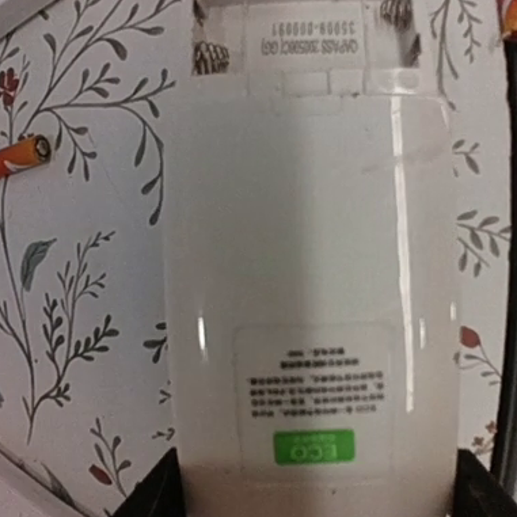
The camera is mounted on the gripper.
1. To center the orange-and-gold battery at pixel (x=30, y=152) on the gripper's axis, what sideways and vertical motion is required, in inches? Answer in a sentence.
To center the orange-and-gold battery at pixel (x=30, y=152) on the tool axis, the gripper moves 4.0 inches left and 2.1 inches up.
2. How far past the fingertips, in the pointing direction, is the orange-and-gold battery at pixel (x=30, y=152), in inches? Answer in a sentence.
Only counting the approach direction, the orange-and-gold battery at pixel (x=30, y=152) is forward of the fingertip plane by 3.1 inches.
